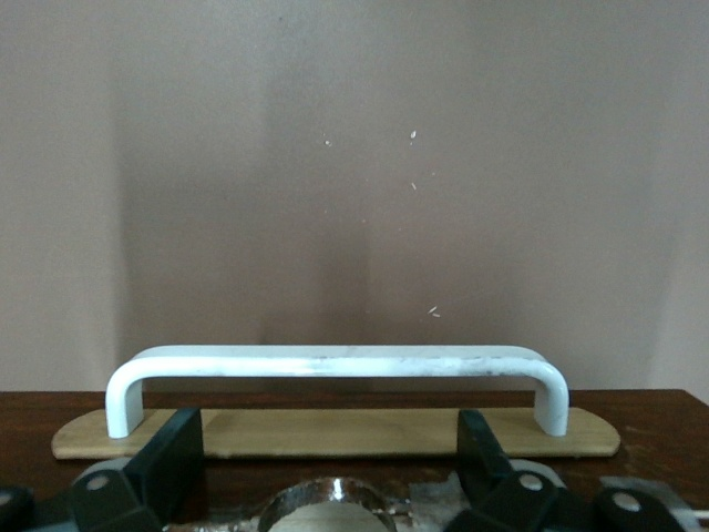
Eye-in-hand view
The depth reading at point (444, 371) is 165 mm.
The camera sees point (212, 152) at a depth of 275 mm.
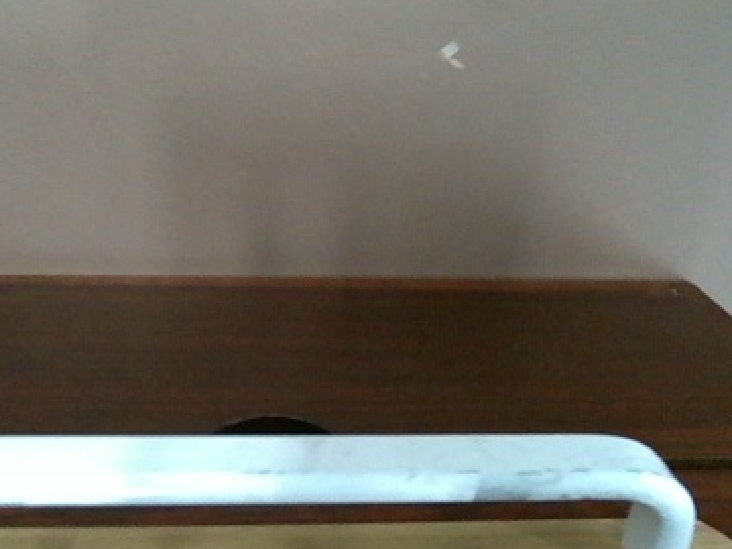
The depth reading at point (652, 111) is 291 mm.
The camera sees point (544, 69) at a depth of 279 mm.
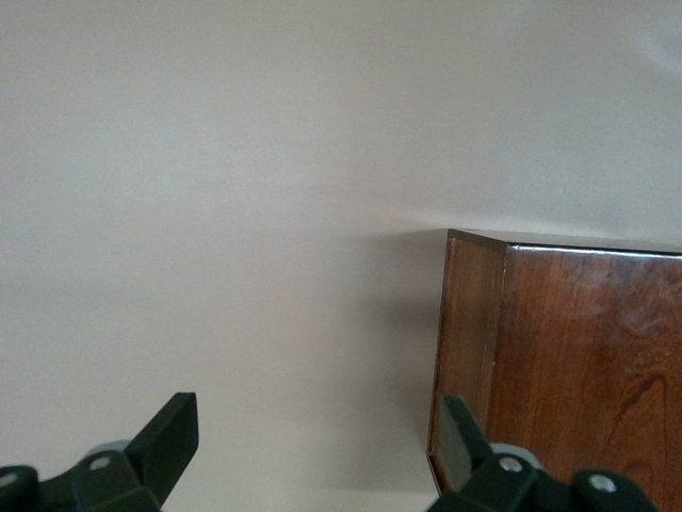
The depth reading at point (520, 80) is 556 mm.
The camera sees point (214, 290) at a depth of 595 mm.
